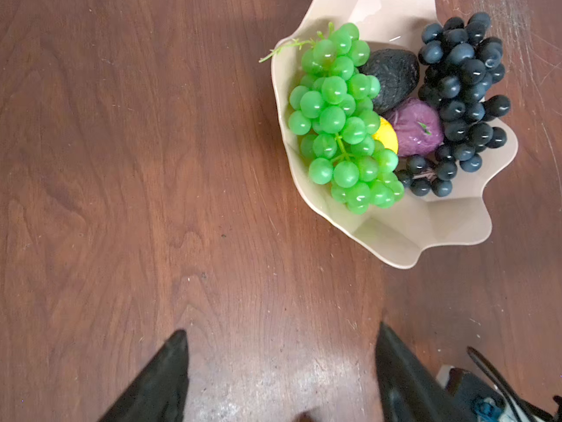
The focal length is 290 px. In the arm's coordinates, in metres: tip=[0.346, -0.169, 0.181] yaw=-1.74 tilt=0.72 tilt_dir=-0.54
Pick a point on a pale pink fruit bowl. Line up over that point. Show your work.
Pale pink fruit bowl: at (391, 12)
Going straight down, the gripper lands at: (223, 274)
Error right in the image ≈ 0.150 m
Error up in the image ≈ 0.232 m
Image right, in the arm's axes = (cos(yaw), sin(yaw)) = (cos(-1.74), sin(-1.74)) = (-0.168, -0.986)
Image up, in the arm's axes = (-sin(yaw), cos(yaw)) = (0.986, -0.168)
Move = error right × image right + error up × image up = 0.150 × (-0.168, -0.986) + 0.232 × (0.986, -0.168) = (0.204, -0.187) m
New position = tip + move = (0.346, -0.169) + (0.204, -0.187) = (0.550, -0.356) m
Distance to move = √(0.204² + (-0.187)²) = 0.277 m
Lined up already (within 0.02 m)? 0.277 ≥ 0.02, so no
